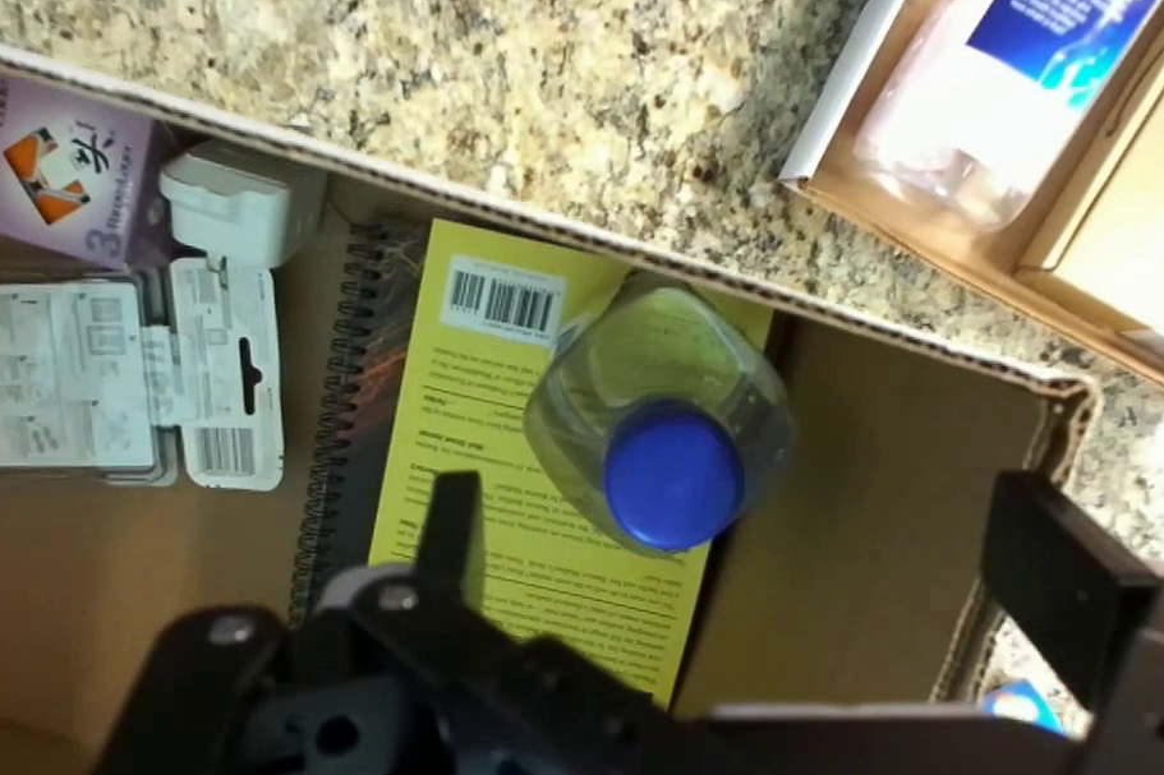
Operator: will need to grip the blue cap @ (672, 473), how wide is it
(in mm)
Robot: Just about 31 millimetres.
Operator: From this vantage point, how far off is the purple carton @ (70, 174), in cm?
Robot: Depth: 34.5 centimetres.
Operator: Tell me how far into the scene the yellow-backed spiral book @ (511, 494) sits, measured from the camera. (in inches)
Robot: It's about 15.1 inches away.
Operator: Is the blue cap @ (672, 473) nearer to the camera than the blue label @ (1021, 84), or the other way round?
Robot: The nearer one is the blue cap.
